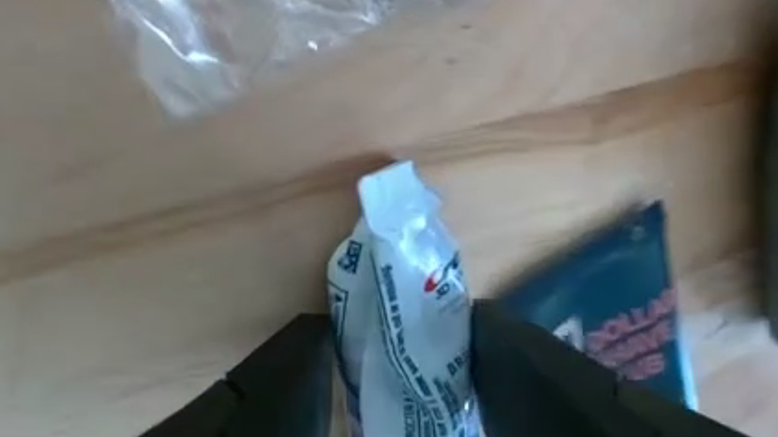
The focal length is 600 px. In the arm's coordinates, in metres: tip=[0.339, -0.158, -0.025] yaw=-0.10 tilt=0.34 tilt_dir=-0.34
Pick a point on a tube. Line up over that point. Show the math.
Tube: at (408, 377)
Going straight down, the gripper lands at: (391, 320)
Gap right in the image ~ -0.003 m
Gap up in the image ~ -0.002 m
Image right, in the arm's axes = (cos(yaw), sin(yaw)) = (cos(-0.10), sin(-0.10)) = (0.995, -0.100)
Image up, in the arm's axes = (-sin(yaw), cos(yaw)) = (0.100, 0.995)
Move = gap right * image right + gap up * image up = -0.003 * (0.995, -0.100) + (-0.002) * (0.100, 0.995) = (-0.003, -0.002) m
New position = tip + move = (0.339, -0.158) + (-0.003, -0.002) = (0.336, -0.160) m
Distance to move = sqrt((-0.003)**2 + (-0.002)**2) = 0.004 m
Lined up before the move (within 0.02 m)? 0.004 < 0.02, so yes
